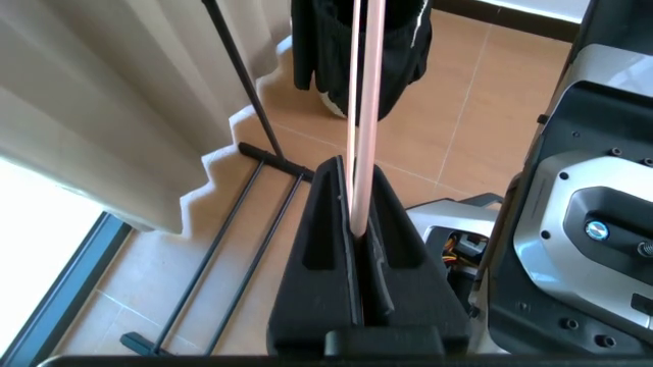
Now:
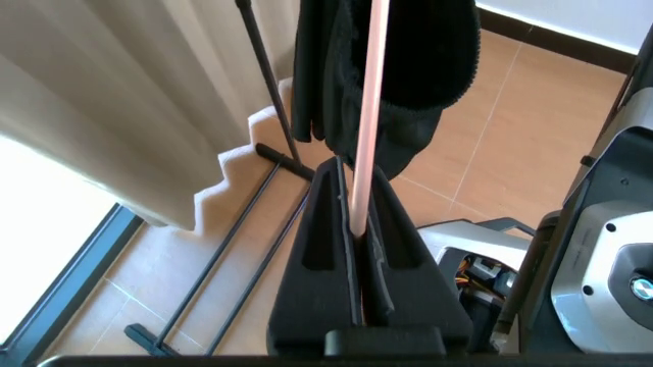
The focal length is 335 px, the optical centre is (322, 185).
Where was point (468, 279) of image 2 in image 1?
[456, 257]
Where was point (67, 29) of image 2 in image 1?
[32, 35]
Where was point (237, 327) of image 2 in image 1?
[233, 326]
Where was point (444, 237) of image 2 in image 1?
[429, 216]
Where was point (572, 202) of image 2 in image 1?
[531, 158]
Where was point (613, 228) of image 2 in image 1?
[566, 176]
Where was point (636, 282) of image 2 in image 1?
[590, 225]
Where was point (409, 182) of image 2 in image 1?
[395, 170]
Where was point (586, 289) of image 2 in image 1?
[543, 233]
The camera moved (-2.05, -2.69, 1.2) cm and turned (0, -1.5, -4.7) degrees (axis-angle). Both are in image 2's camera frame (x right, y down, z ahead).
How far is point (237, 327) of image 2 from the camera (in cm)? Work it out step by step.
In image 1: (233, 326)
Lens distortion: small
With the camera's turn undone = (233, 326) rotated by (0, 1.5, 4.7) degrees = (231, 318)
Shift in y = 318 − 327 = -9 px, too small to triangulate
Depth by eye ≈ 107.9 cm
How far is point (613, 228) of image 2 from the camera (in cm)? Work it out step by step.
In image 1: (566, 176)
Lens distortion: small
With the camera's turn undone = (566, 176) rotated by (0, 1.5, 4.7) degrees = (580, 197)
Shift in x = 580 − 613 = -33 px
Pixels from centre = 580 − 322 = 258 px
Depth = (focal length × move right − pixels from centre × move ahead) / shift = (335 × (-2.05) − 258 × 1.2) / (-33) = (-686.75 − 309.6) / (-33) = -996.35 / (-33) = 30.2 cm
